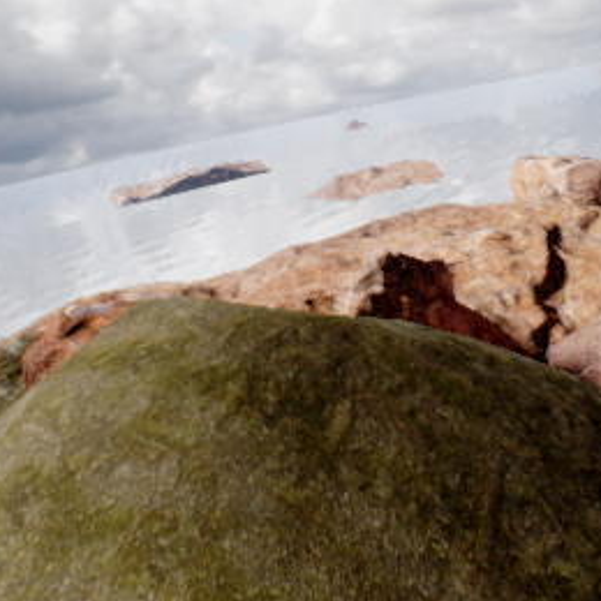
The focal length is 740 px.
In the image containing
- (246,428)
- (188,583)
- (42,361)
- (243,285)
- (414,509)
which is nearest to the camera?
(188,583)

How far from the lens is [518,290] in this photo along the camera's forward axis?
49.6m

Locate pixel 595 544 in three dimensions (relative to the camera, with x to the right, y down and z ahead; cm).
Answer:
(473, 377, 1263)

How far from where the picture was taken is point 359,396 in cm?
1415

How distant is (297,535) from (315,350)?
4011mm

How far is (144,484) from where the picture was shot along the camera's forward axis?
41.1 feet

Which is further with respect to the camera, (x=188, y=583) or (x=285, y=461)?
(x=285, y=461)

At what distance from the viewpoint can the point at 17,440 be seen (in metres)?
14.6

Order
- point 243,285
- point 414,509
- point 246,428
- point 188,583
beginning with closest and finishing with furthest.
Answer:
point 188,583, point 414,509, point 246,428, point 243,285

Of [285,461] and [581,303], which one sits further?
[581,303]

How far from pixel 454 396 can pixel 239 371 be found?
4.20 metres

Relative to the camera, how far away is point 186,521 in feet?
39.1

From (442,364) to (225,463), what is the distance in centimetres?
539

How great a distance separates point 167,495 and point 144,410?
1.99 m

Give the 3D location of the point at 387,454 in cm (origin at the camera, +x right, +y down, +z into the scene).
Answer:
(148, 247, 1315)

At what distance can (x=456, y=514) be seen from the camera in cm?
1241

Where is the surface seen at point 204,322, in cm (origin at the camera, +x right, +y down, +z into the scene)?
(-197, 36, 1584)

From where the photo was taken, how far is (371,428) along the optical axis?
1356 cm

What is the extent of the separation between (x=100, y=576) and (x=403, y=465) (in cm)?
492

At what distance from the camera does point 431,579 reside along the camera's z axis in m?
11.4

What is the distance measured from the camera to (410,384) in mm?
14739

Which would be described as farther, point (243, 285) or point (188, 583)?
point (243, 285)

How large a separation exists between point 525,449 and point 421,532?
3186 mm
